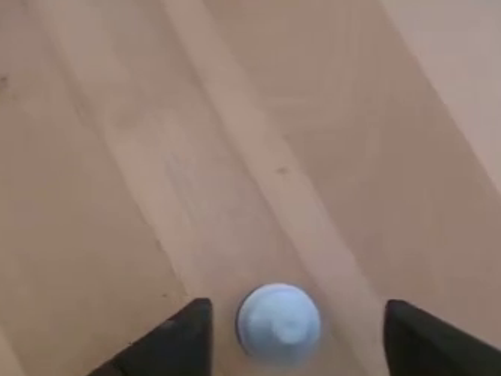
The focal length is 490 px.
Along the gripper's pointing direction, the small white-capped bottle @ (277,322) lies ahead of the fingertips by 1.4 cm.
